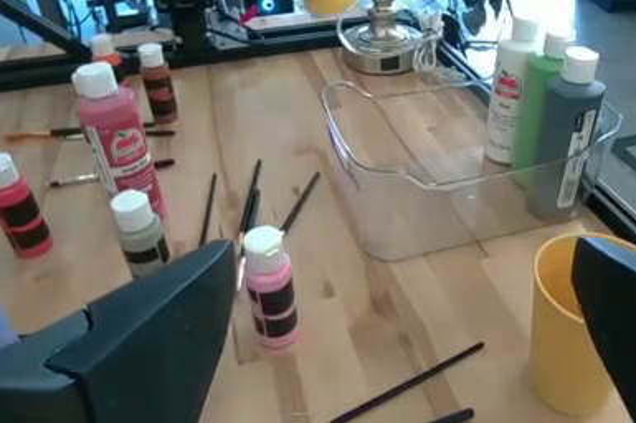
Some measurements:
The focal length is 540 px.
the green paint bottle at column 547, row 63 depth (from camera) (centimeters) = 48.8
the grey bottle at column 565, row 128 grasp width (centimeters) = 4.4
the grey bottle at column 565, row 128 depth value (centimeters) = 46.5
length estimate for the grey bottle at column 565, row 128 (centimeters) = 16.5
